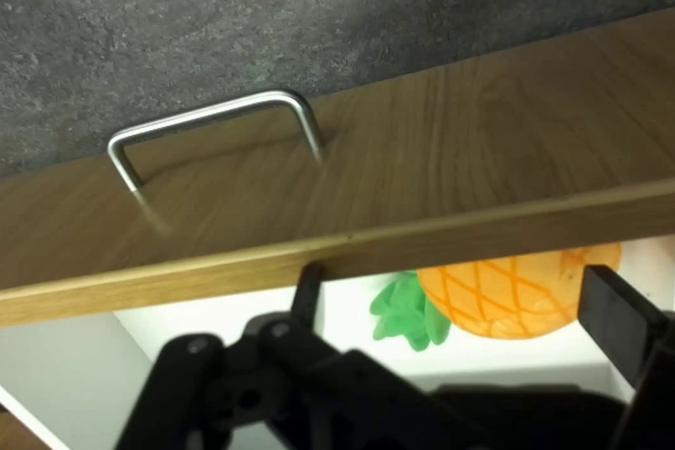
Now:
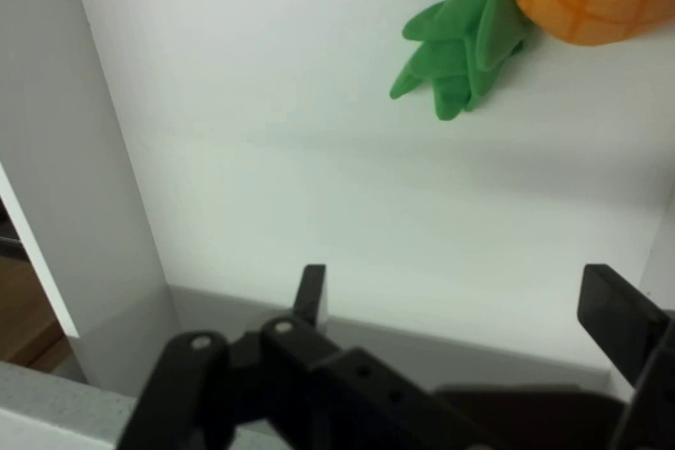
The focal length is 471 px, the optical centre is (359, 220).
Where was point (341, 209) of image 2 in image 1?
hidden
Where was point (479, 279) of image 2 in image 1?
hidden
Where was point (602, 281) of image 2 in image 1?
on the gripper
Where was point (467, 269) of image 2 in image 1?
hidden
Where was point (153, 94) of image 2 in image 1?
hidden
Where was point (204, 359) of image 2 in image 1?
on the gripper
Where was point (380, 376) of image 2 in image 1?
on the gripper
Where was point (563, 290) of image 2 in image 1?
hidden
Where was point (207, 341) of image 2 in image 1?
on the gripper
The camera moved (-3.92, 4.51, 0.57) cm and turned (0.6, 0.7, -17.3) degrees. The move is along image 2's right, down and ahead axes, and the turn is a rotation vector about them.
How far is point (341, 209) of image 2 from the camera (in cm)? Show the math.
Same point in image 1: hidden, so can't triangulate
Estimated depth ≈ 32.4 cm
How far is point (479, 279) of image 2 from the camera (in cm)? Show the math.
Same point in image 1: hidden, so can't triangulate
Estimated depth ≈ 31.8 cm
